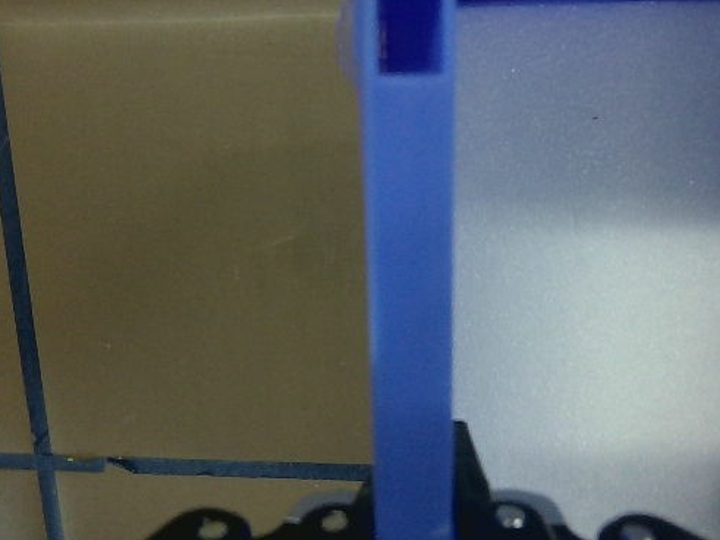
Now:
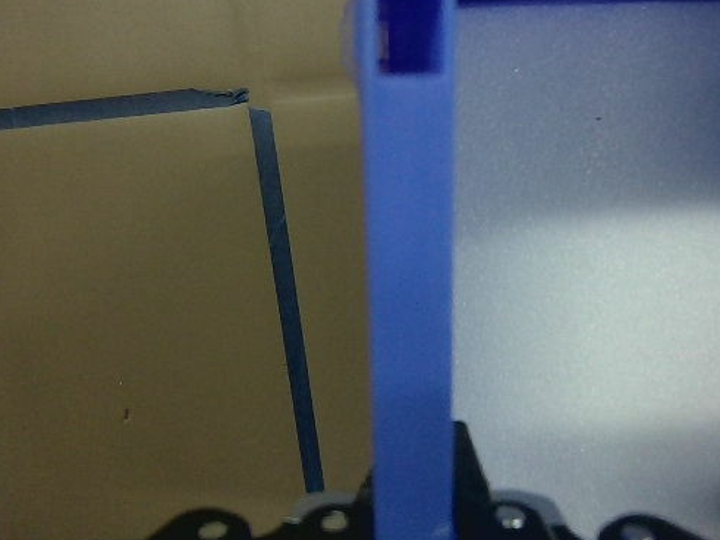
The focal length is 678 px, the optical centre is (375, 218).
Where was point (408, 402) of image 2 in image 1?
moved
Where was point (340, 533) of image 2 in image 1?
on the gripper
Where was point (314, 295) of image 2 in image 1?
[36, 217]
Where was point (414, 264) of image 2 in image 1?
moved
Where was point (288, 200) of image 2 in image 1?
[12, 121]
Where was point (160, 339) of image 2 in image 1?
out of view
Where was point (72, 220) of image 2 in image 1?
out of view
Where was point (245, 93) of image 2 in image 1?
out of view
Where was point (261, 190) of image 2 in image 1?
out of view
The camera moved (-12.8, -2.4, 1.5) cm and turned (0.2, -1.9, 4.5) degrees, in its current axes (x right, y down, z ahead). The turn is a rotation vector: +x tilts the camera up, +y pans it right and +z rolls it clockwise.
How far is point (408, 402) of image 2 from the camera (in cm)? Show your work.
Match in image 1: it moved, so can't triangulate
Estimated depth ≈ 9.9 cm
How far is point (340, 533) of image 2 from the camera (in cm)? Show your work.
Match in image 1: it moves with the camera, so can't triangulate
Estimated depth ≈ 10.9 cm
